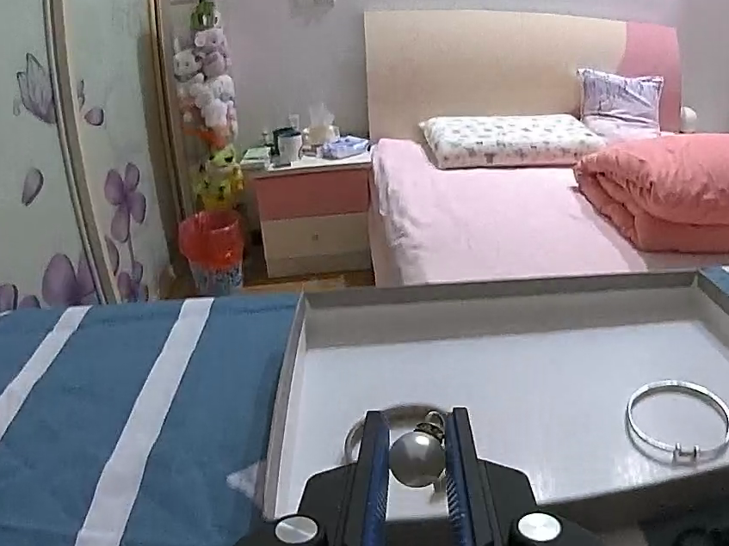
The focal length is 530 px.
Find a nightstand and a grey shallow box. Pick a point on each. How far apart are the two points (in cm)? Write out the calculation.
Nightstand: pixel (311, 202), depth ≈ 198.2 cm
Grey shallow box: pixel (545, 361), depth ≈ 35.6 cm
Offset in the image plane ≈ 63.2 cm
Depth offset = 198.2 − 35.6 = 162.6 cm
Total distance = √(offset in the image plane² + depth offset²) = √(63.2² + 162.6²) = 174.5 cm
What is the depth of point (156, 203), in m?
1.950
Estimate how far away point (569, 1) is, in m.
2.070
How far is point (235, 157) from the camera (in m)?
2.026
